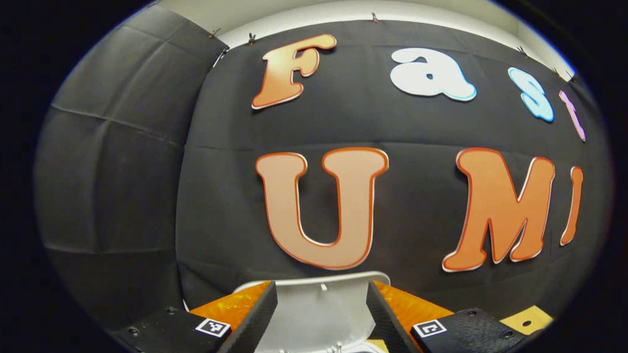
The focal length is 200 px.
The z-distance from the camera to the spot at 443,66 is 40.8 centimetres.
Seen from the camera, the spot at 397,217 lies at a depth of 39.8 centimetres.
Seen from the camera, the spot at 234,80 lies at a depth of 65.1 centimetres.
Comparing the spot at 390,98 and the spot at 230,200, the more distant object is the spot at 230,200.
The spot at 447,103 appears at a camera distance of 39.2 centimetres.
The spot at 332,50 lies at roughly 55.3 centimetres from the camera.
